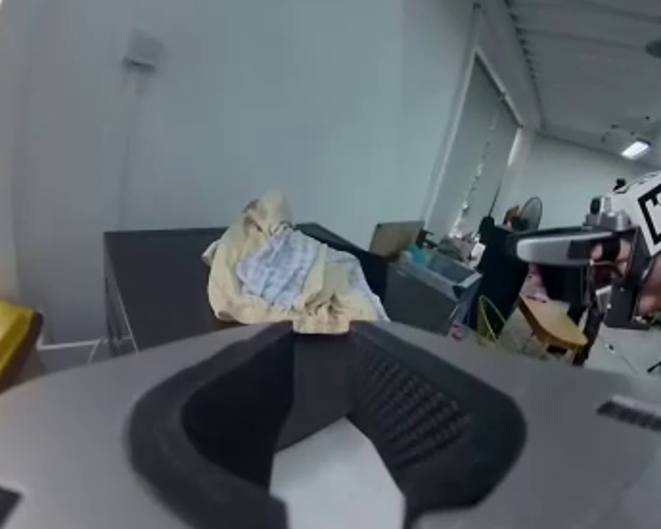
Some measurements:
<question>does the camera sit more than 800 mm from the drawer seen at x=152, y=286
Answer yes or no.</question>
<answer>no</answer>
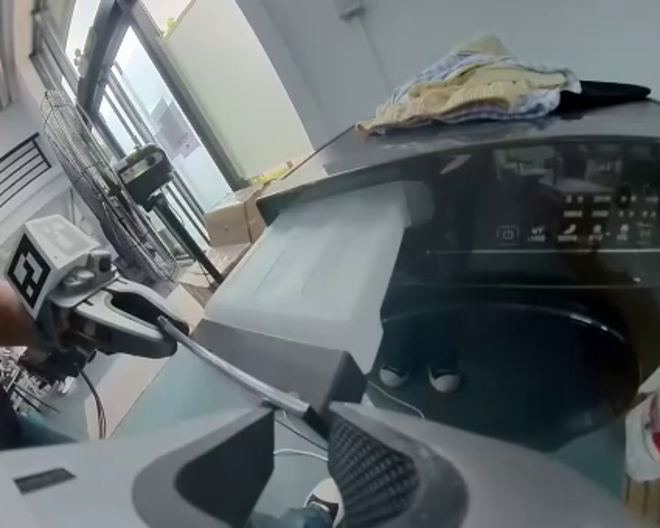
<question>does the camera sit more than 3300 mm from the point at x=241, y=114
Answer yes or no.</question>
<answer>no</answer>
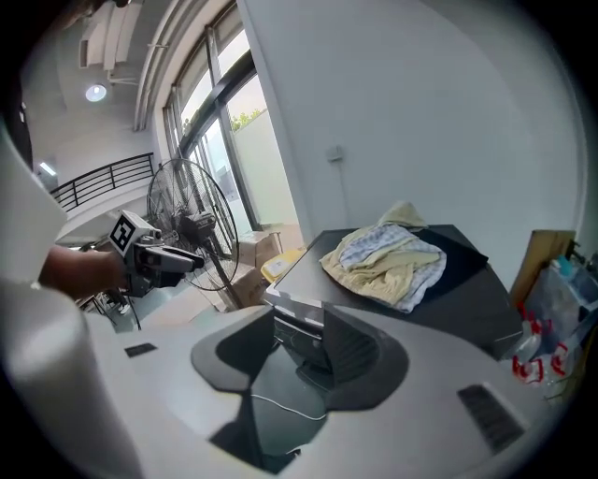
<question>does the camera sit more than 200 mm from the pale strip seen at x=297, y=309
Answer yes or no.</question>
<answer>yes</answer>
